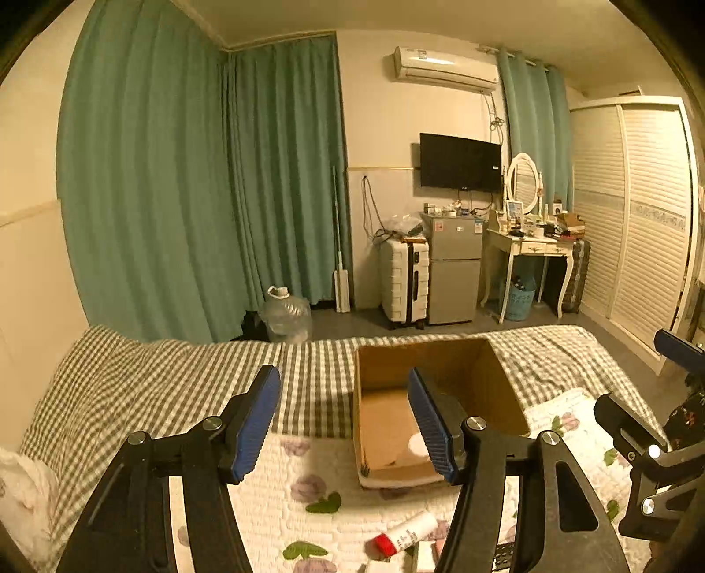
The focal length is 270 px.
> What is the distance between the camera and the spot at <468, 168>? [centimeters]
177.7 cm.
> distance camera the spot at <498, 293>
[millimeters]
2086 mm.
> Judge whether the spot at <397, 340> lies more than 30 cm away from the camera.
Yes.
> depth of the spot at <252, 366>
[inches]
20.5 in.
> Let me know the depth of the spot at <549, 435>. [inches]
2.5 in.
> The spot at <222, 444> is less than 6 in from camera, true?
Yes.
